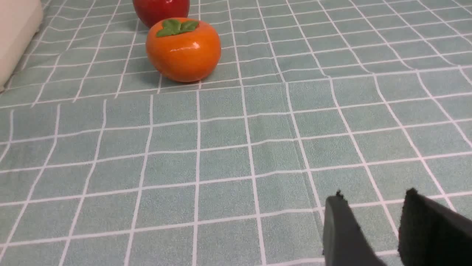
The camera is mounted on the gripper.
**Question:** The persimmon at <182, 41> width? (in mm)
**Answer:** About 82 mm, judging by the image.

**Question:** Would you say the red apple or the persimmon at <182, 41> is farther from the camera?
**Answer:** I'd go with the red apple.

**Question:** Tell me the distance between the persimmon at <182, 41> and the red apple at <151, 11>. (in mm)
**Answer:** approx 141 mm

